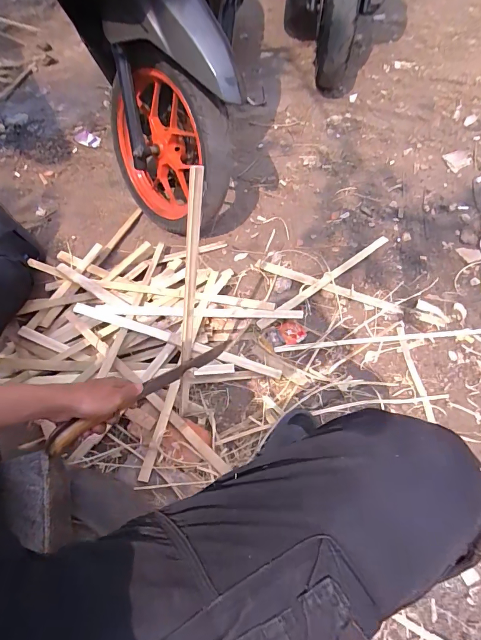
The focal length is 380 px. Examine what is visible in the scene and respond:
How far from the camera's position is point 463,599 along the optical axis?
0.647m

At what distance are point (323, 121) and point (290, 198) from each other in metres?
0.539

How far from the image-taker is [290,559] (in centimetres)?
23.9

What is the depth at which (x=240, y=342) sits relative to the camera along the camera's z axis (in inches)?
37.69

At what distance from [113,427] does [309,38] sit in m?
2.648

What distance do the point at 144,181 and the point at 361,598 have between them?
1186 millimetres

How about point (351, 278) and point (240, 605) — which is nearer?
point (240, 605)

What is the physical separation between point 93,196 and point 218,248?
21.37 inches

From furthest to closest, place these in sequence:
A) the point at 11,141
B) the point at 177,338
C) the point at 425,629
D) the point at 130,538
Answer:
1. the point at 11,141
2. the point at 177,338
3. the point at 425,629
4. the point at 130,538

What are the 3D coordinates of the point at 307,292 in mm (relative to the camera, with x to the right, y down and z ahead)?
(177, -74, 991)

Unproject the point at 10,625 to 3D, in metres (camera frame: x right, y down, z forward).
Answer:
(-0.178, 0.237, 0.301)

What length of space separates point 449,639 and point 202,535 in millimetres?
617

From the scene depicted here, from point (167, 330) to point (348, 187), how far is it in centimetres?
83.4

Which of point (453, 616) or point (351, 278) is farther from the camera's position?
point (351, 278)

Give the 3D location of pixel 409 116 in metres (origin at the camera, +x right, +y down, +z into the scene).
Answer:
(0.753, -0.909, 1.651)

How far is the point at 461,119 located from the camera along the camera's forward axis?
1627mm

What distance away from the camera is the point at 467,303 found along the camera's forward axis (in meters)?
1.010

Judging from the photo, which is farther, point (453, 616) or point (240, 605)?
point (453, 616)

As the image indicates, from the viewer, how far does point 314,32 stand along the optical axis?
7.321 feet

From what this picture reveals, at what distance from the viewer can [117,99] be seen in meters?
1.036

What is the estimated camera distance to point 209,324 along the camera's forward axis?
37.84 inches

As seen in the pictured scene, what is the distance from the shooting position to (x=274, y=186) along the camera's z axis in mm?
1331

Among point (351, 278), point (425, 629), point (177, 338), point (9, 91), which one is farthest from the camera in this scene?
point (9, 91)
